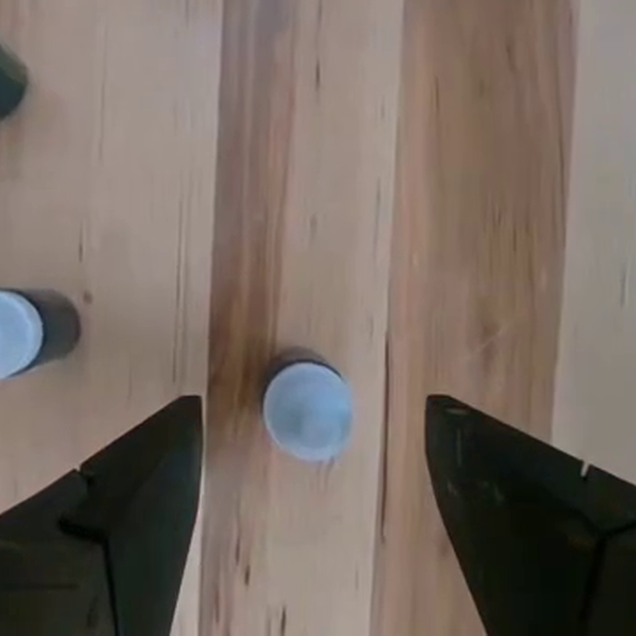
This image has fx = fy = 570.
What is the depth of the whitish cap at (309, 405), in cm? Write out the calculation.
Actual size ≈ 1.8 cm
Endpoints: (264, 396), (352, 414)
Apparent size = sqrt((352 - 264)^2 + (414 - 396)^2) = 90 px
Depth = focal length * actual size / apparent size = 570 * 1.8 / 90 = 11.4 cm
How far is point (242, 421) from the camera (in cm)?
14.3
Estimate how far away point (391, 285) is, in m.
0.143
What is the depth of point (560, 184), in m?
0.143
